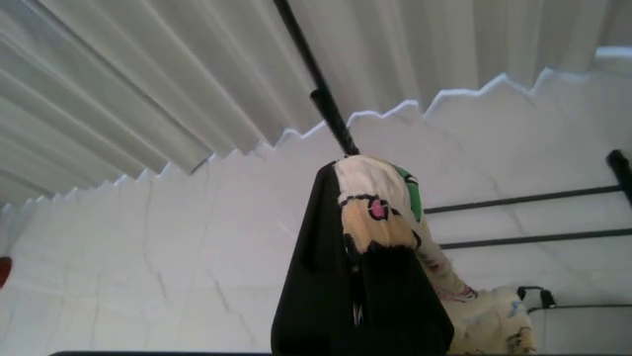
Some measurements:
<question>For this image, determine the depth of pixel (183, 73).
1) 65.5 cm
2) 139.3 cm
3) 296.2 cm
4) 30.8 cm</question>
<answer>2</answer>
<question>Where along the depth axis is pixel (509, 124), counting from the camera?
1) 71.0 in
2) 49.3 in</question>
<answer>2</answer>
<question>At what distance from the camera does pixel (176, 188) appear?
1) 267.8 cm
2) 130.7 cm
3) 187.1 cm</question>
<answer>3</answer>
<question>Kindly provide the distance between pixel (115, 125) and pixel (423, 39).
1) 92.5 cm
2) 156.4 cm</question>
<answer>2</answer>
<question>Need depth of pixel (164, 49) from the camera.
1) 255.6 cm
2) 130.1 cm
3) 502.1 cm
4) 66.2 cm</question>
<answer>2</answer>
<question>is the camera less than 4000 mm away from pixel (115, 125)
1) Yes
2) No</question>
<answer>1</answer>
